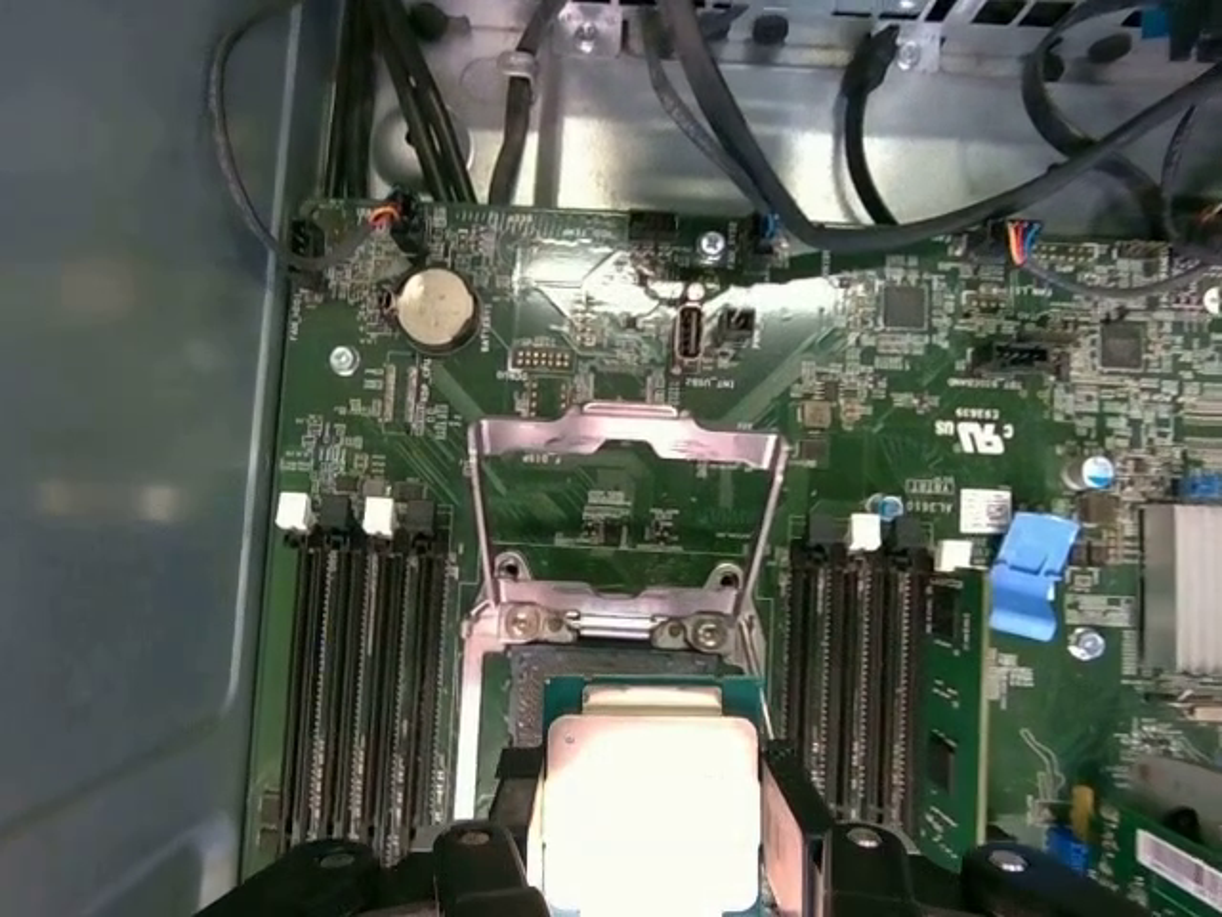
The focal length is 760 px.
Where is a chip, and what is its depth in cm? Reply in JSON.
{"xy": [1121, 339], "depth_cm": 19.8}
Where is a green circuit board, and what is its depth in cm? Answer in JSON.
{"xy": [930, 383], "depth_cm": 19.8}
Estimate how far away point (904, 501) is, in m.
0.195
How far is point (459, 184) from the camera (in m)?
0.213
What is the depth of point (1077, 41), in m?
0.215
